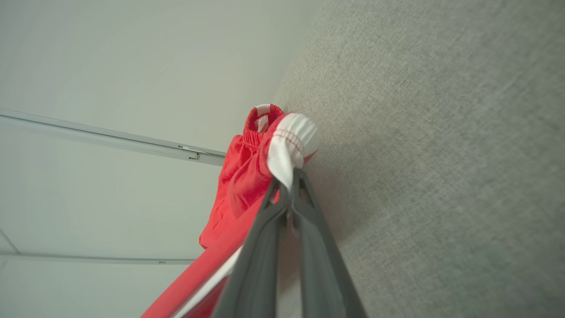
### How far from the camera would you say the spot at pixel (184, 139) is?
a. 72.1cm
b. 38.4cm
a

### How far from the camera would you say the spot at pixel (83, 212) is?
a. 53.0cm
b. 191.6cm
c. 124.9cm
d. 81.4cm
d

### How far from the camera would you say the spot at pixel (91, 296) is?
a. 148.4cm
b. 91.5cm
b

